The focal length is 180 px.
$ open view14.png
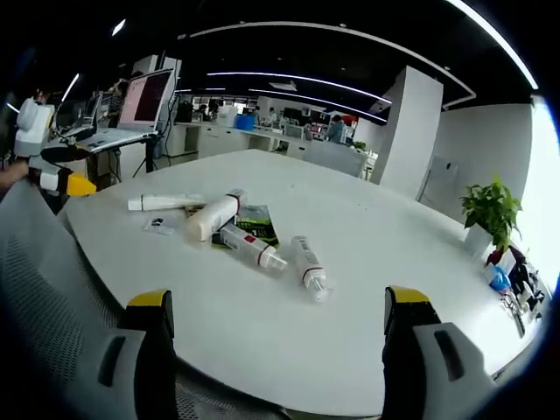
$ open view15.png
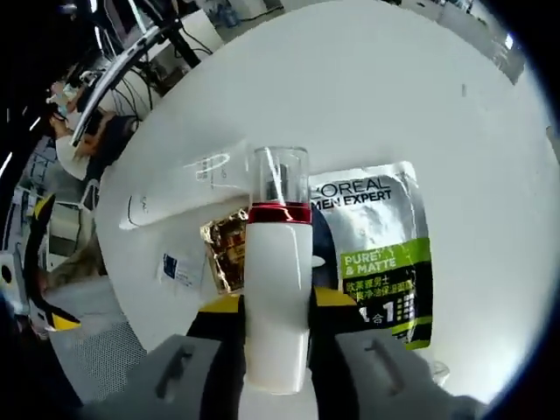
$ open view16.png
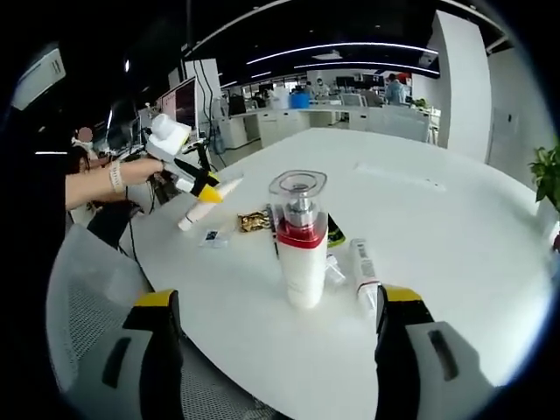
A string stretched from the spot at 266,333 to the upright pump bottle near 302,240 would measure 13.6cm.
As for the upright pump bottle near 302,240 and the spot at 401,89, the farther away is the spot at 401,89.
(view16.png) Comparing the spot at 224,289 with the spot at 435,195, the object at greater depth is the spot at 435,195.
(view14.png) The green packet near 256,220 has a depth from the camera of 37.7cm.
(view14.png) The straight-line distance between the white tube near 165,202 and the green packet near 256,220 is 20.2cm.
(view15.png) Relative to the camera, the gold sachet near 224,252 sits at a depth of 14.5cm.
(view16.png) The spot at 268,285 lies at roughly 24.3cm from the camera.
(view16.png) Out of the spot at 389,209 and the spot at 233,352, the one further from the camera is the spot at 389,209.
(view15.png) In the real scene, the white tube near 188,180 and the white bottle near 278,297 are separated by 12.7cm, point to point.
